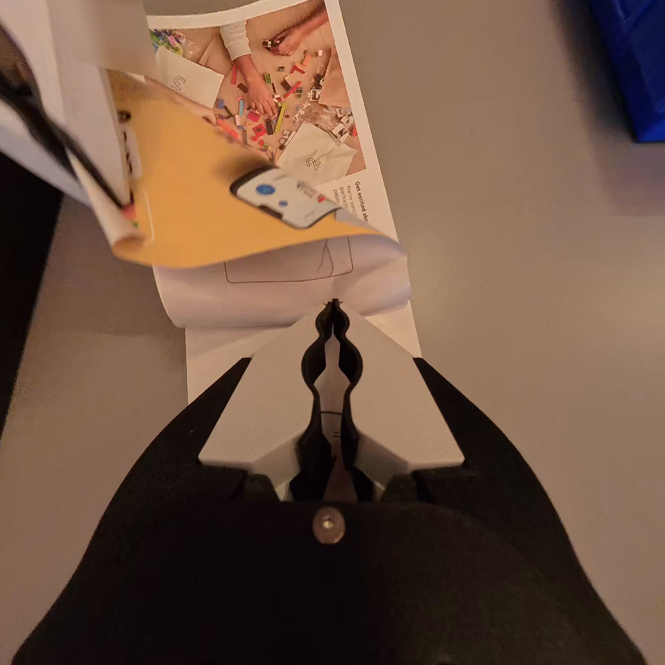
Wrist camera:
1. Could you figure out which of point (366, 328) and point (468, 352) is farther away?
point (468, 352)
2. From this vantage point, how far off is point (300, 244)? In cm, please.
15.7
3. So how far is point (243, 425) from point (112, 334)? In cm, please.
13.3
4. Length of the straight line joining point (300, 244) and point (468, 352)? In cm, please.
11.1
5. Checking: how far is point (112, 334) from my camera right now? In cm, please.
15.6
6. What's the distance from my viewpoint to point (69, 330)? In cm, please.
15.6
